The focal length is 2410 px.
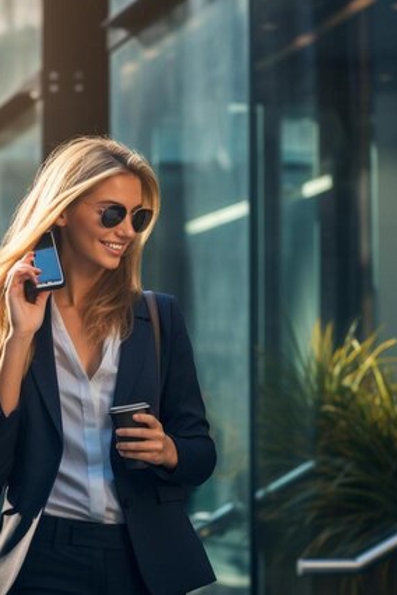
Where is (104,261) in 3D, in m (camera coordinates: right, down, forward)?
(-0.18, -0.07, 4.66)

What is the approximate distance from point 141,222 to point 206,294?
5.99m

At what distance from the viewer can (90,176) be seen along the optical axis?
182 inches

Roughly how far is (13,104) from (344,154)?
274 inches

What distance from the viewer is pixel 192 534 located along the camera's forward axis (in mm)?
4744

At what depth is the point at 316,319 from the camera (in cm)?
979

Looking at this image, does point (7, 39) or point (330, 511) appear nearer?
point (330, 511)

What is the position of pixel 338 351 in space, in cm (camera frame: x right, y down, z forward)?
(57, 22, 977)

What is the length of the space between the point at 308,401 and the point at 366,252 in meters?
0.70

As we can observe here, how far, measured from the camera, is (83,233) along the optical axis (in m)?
4.68

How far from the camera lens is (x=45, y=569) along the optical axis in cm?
448

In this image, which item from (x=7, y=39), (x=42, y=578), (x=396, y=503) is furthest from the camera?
(x=7, y=39)

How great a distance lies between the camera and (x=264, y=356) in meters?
9.77

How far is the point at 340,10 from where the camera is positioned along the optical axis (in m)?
9.98

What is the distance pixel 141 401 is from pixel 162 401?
8.4 inches

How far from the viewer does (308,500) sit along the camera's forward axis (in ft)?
31.6

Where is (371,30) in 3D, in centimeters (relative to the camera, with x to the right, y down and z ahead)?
(72, -111, 1002)

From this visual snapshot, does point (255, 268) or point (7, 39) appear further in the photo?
point (7, 39)

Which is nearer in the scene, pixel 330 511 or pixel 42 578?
pixel 42 578

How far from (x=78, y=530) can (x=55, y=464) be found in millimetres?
133

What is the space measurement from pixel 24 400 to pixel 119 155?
1.69 ft

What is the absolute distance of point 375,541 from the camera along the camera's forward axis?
9.52 m

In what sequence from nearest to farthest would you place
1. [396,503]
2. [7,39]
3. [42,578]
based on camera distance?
[42,578], [396,503], [7,39]
